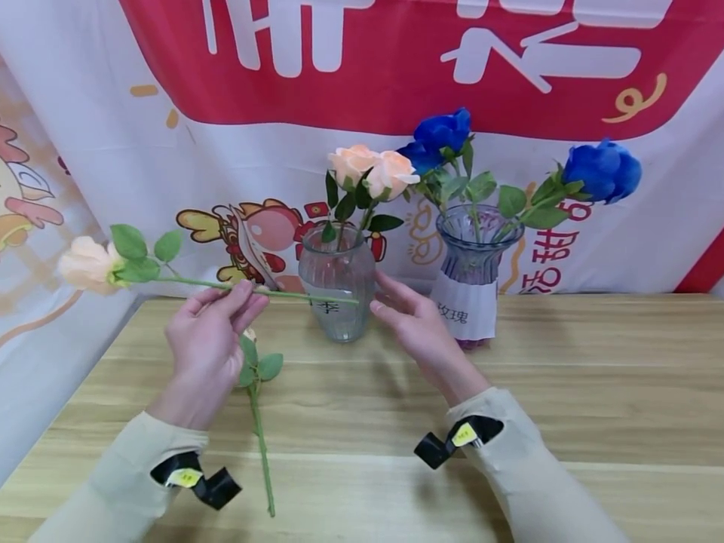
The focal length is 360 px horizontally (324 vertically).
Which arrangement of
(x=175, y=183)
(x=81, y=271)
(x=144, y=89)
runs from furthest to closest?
(x=175, y=183)
(x=144, y=89)
(x=81, y=271)

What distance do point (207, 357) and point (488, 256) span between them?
33.4 cm

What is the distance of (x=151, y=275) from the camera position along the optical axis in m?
0.416

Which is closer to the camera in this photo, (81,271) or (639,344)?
(81,271)

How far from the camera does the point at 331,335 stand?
55.6 centimetres

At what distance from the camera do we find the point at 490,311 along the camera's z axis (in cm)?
49.3

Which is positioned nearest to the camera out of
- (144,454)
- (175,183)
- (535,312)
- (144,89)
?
(144,454)

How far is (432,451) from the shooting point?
1.092 feet

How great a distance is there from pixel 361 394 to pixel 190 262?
390 mm

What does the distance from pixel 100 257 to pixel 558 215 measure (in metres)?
0.536

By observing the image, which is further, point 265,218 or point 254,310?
point 265,218

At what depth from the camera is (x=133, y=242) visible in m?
0.411

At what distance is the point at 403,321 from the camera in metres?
0.392

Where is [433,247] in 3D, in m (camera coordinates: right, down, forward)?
(0.118, -0.045, 0.602)

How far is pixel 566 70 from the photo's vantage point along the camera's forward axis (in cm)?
41.8

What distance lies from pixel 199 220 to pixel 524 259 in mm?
536

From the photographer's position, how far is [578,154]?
1.195 ft

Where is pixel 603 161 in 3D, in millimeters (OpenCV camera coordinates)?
(232, -118, 353)

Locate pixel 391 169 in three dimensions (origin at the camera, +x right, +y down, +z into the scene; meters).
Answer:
(0.030, -0.115, 0.368)

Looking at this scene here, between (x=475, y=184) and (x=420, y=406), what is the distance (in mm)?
322

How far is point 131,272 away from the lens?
1.376ft

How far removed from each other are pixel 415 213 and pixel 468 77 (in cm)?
20.5
